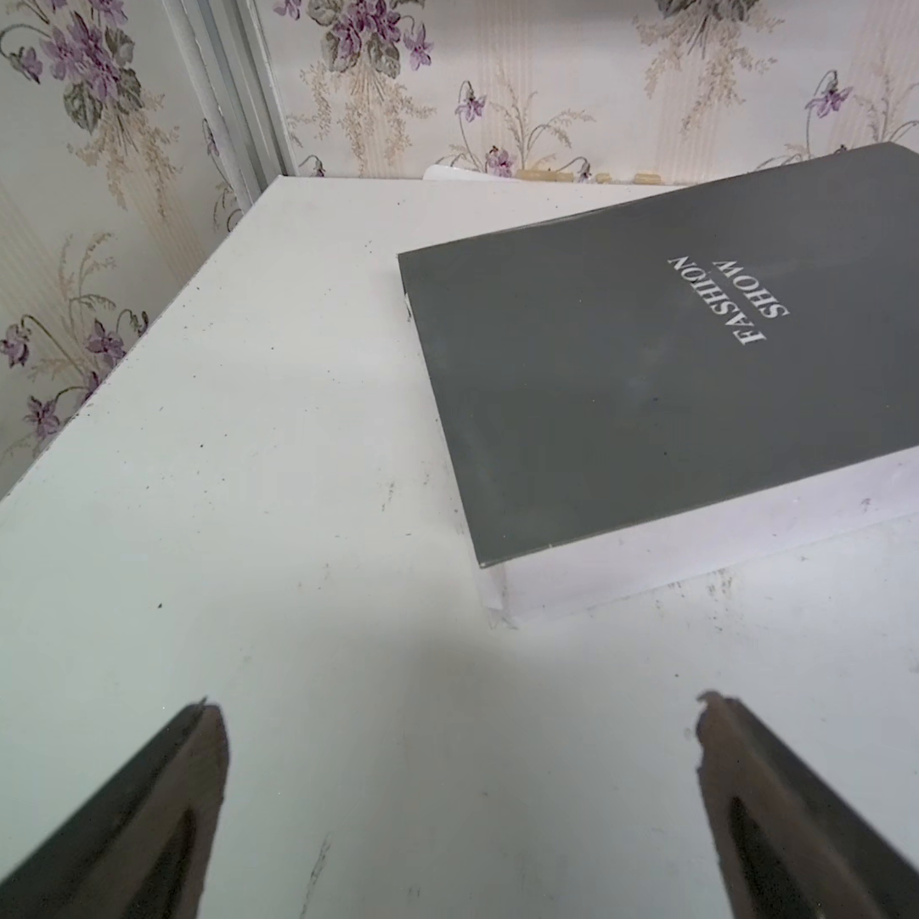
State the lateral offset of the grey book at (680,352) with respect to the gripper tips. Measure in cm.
8.1 centimeters right, more or less.
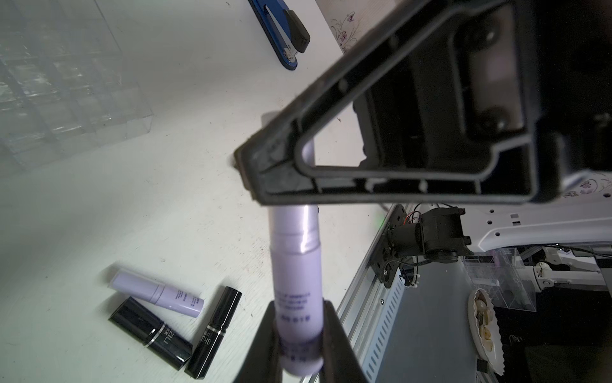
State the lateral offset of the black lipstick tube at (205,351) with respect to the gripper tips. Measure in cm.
9.3 centimeters left, more or less.
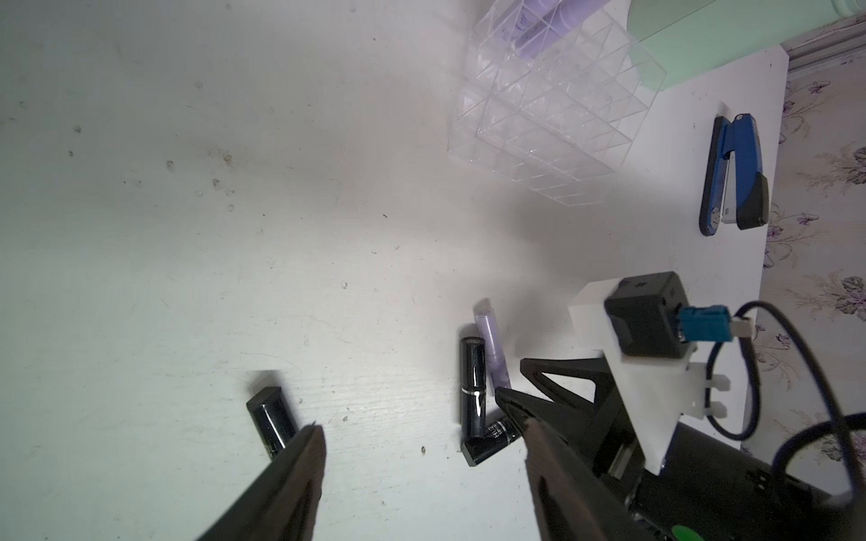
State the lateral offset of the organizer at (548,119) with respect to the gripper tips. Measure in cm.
11.3 centimeters right, more or less.
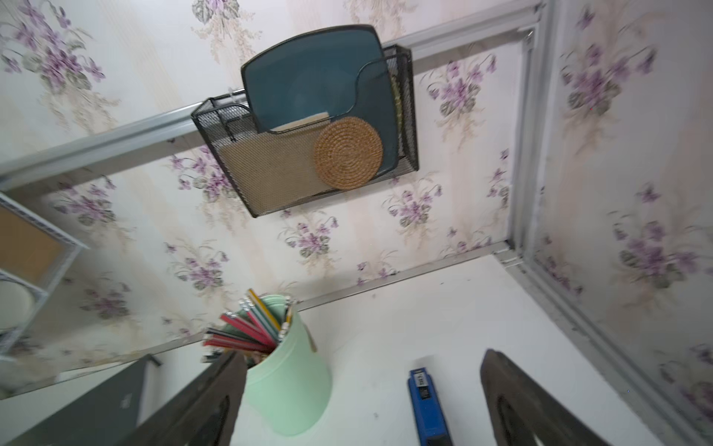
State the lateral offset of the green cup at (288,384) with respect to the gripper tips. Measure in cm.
8.9 centimeters left, more or less.
